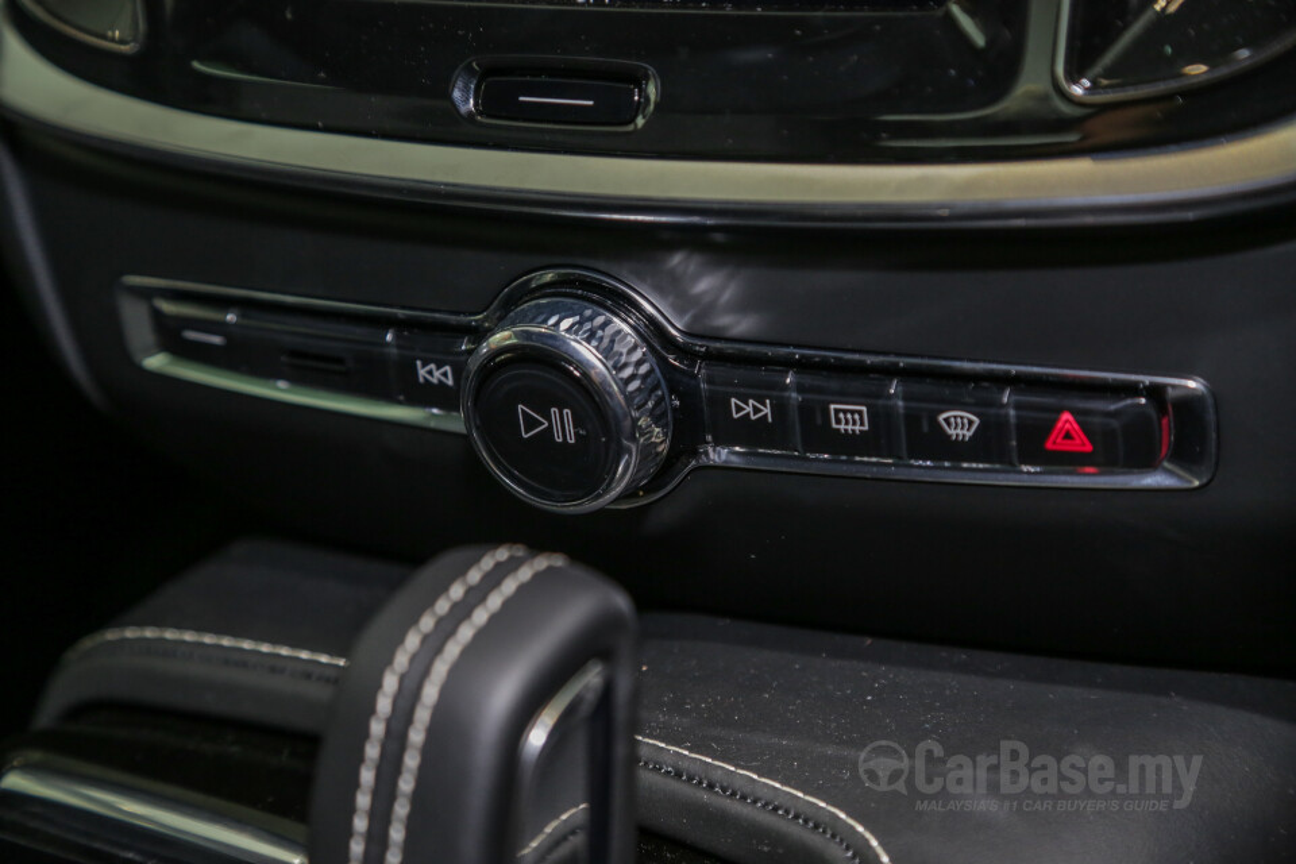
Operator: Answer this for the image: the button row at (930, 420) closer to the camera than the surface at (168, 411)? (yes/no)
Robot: Yes
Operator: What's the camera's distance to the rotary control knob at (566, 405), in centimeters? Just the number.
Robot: 38.4
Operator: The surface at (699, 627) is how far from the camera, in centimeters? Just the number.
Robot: 42.8
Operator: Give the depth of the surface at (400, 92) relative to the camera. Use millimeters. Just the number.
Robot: 391
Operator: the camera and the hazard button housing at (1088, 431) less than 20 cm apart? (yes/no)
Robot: No
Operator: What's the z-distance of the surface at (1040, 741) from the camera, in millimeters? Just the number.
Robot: 377
